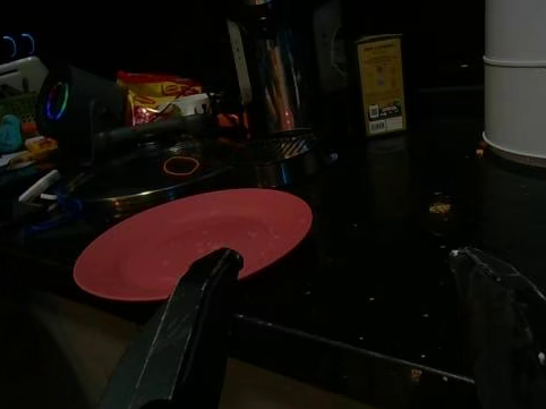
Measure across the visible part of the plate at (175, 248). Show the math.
True size ≈ 20.7 cm
Edges: (73, 276), (311, 211)
Apparent size = √((311 − 73)² + (276 − 211)²) = 247 px
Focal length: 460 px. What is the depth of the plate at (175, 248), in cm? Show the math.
Depth = focal length × true size / apparent size = 460 × 20.7 / 247 = 38.6 cm
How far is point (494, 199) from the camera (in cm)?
43.6
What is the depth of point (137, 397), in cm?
6.5
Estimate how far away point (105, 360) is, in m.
0.532
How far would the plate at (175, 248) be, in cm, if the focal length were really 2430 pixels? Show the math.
Depth = focal length × true size / apparent size = 2430 × 20.7 / 247 = 203.6 cm
